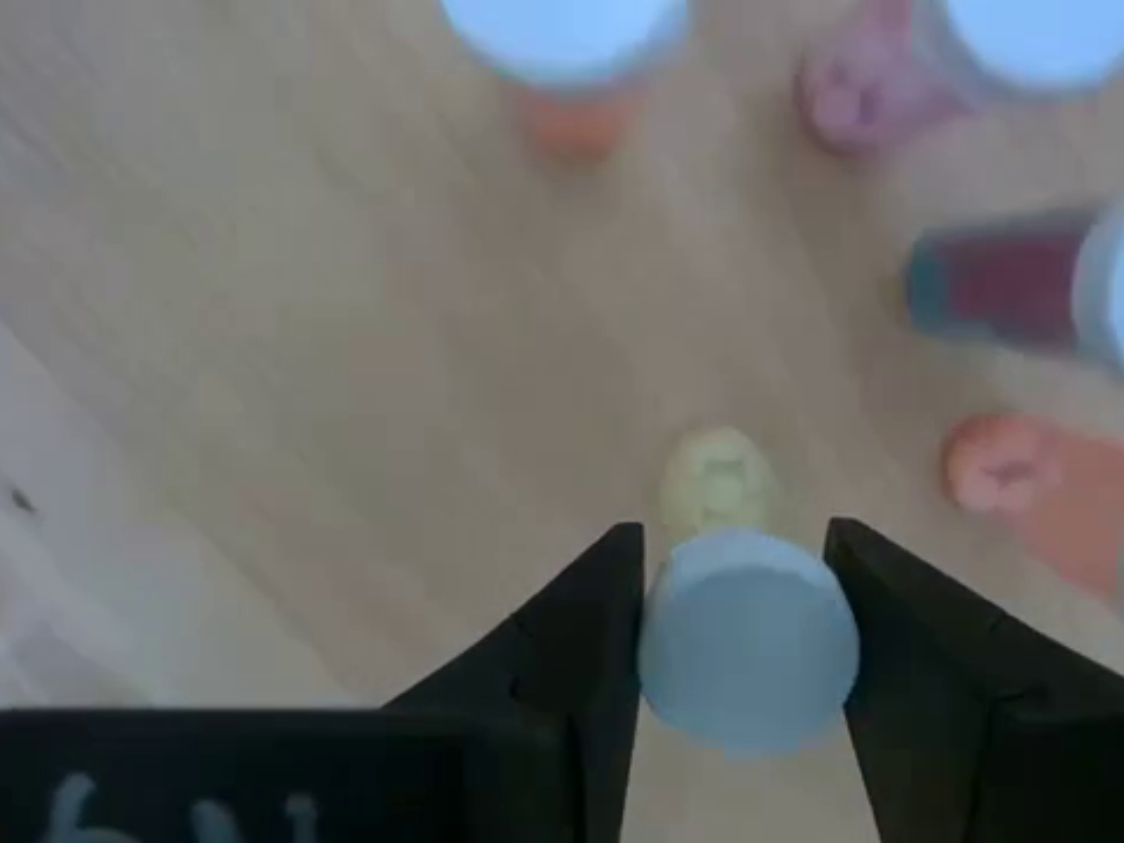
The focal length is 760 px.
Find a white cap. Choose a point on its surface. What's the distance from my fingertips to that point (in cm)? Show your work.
Where the fingertips would meet: pixel (727, 554), depth ≈ 10.9 cm
White cap: pixel (750, 624), depth ≈ 8.5 cm
Ahead = object depth - fingertip depth = 8.5 - 10.9 = -2.4 cm
Right of the fingertips ≈ 0.0 cm
Down from the fingertips ≈ 0.4 cm
Total distance = √(ahead² + right² + down²) = √((-2.4)² + 0.0² + 0.4²) = 2.4 cm
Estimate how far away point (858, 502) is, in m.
0.155
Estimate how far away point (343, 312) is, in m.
0.140
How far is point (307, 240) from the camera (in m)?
0.136
